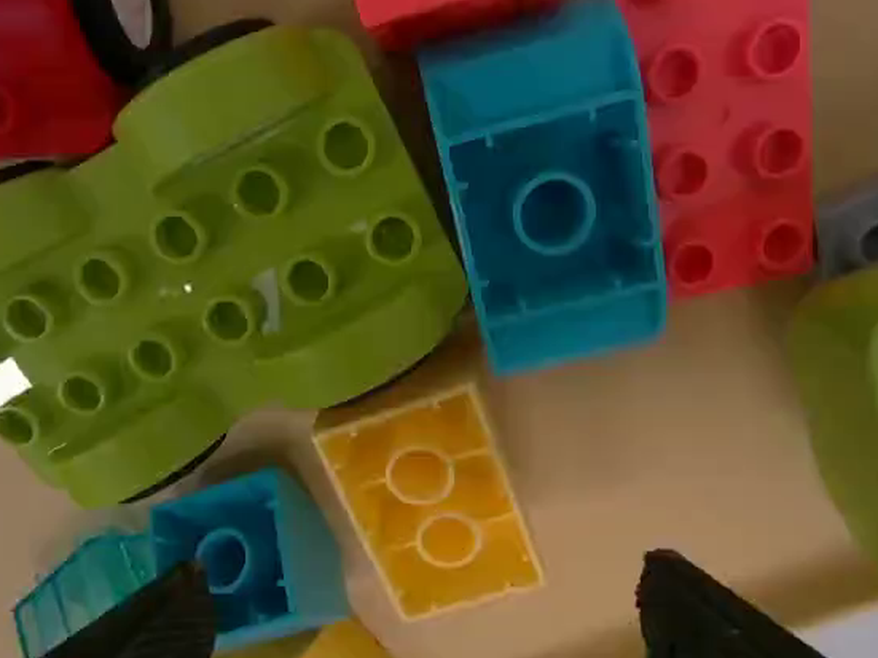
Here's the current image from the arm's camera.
Let me know if the small blue brick at column 260, row 556 or the red brick at column 722, row 126 is nearer to the fingertips. The small blue brick.
alignment move for the large blue brick at column 547, row 184? Right: 2.1 cm / up: 5.3 cm.
how far is the large blue brick at column 547, row 184 in front of gripper along the direction its pointing Approx. 4.0 cm.
What is the remaining forward travel for the fingers to reach the yellow brick at column 427, row 497? Approx. 2.9 cm.
